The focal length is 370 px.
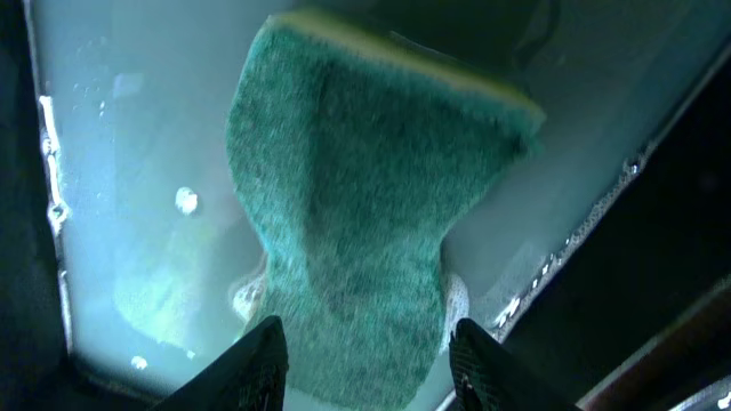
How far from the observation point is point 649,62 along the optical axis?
8.8 cm

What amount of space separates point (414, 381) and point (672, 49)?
4.53 inches

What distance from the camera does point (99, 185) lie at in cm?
12.9

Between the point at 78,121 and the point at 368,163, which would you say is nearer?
the point at 368,163

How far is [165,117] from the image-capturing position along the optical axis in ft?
0.371

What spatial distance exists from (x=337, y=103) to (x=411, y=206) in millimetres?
30

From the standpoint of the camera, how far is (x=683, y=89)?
89 mm

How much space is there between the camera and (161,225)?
0.134 m

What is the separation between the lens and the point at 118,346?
175mm

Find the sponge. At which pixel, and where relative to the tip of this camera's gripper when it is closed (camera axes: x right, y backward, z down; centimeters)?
(366, 195), offset (0.0, 0.4, -3.6)

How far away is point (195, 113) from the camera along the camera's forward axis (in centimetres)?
11.1

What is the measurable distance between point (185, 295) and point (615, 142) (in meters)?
0.159

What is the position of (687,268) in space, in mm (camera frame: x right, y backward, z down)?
(71, -82, 14)

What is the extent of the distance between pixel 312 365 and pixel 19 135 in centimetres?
11.7

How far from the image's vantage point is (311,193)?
0.093 meters

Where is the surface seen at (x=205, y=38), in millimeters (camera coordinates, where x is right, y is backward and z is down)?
(-44, -100, -46)

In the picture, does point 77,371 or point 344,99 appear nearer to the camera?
point 344,99
